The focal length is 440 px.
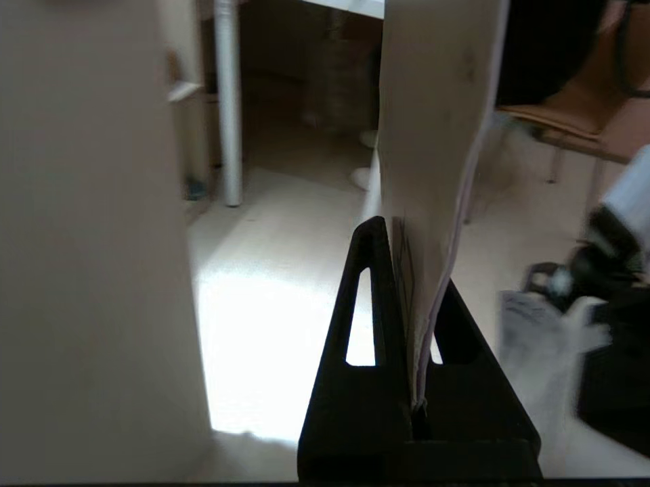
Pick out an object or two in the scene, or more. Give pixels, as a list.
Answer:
- sign [433, 149]

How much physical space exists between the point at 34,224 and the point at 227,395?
76.1cm

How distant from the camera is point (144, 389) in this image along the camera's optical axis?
1.999 feet

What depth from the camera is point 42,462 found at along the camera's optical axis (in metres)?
0.50

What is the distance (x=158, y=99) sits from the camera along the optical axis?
43.5 centimetres

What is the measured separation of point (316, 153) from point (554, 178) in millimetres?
1109

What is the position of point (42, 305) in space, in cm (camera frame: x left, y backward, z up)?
(25.3, -40.7, -5.6)

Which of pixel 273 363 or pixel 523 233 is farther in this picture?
pixel 523 233

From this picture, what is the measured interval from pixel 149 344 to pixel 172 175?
9.03 inches

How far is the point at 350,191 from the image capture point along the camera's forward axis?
1722mm

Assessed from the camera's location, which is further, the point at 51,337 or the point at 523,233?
the point at 523,233

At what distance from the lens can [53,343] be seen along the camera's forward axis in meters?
0.44

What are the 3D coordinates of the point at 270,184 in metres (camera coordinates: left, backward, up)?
(0.202, -1.674, 0.219)

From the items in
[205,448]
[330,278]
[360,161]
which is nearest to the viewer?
[205,448]

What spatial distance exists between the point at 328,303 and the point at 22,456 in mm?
881

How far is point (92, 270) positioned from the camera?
444 millimetres

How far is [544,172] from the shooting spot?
80.21 inches

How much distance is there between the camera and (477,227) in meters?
1.64
